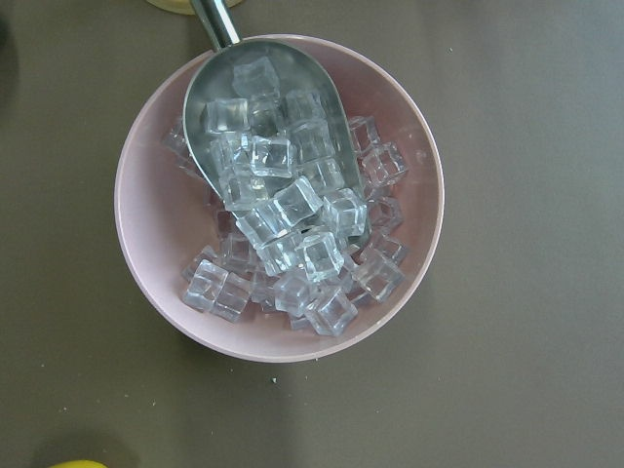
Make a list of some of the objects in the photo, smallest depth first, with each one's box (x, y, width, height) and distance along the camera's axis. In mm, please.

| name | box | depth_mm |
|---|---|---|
| clear ice cube | [322, 188, 46, 49] | 270 |
| clear ice cube | [296, 232, 48, 50] | 271 |
| metal scoop | [183, 0, 180, 197] | 272 |
| clear ice cube | [232, 57, 48, 41] | 279 |
| clear ice cube | [299, 157, 46, 38] | 279 |
| clear ice cube | [251, 136, 43, 42] | 280 |
| clear ice cube | [287, 119, 48, 45] | 280 |
| clear ice cube | [256, 231, 47, 45] | 280 |
| clear ice cube | [285, 90, 41, 33] | 280 |
| clear ice cube | [304, 287, 54, 49] | 281 |
| clear ice cube | [201, 98, 49, 36] | 283 |
| clear ice cube | [353, 248, 52, 54] | 284 |
| clear ice cube | [182, 259, 46, 52] | 296 |
| clear ice cube | [210, 273, 42, 49] | 301 |
| pink bowl | [114, 35, 330, 327] | 312 |
| clear ice cube | [362, 142, 46, 45] | 313 |
| clear ice cube | [349, 116, 31, 39] | 317 |
| clear ice cube | [368, 197, 35, 36] | 319 |

